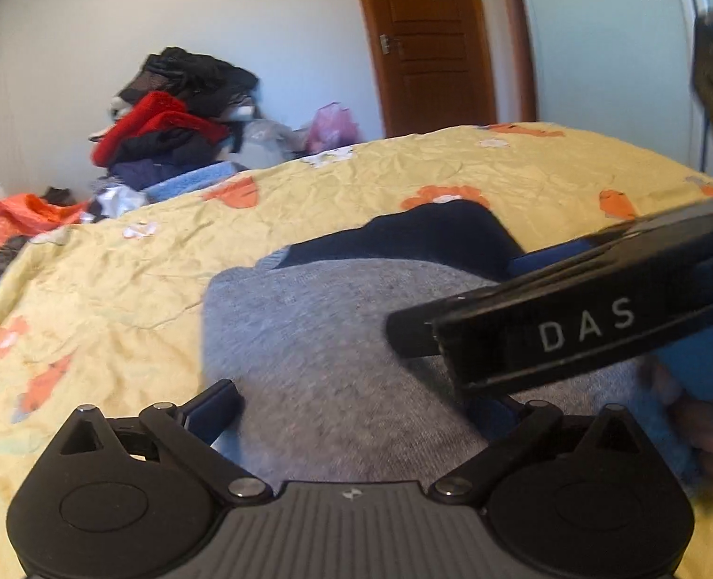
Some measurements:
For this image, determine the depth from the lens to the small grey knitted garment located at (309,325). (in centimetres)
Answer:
It's about 15.5 cm away.
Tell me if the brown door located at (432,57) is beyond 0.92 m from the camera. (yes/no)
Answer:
yes
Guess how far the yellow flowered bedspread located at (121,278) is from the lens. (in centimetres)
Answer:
32.9 cm.
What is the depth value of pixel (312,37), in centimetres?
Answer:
It's 178.4 cm away.
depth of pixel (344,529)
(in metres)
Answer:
The camera is 0.048 m from pixel (344,529).
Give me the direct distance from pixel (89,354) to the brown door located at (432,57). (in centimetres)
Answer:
Just about 247.5 cm.
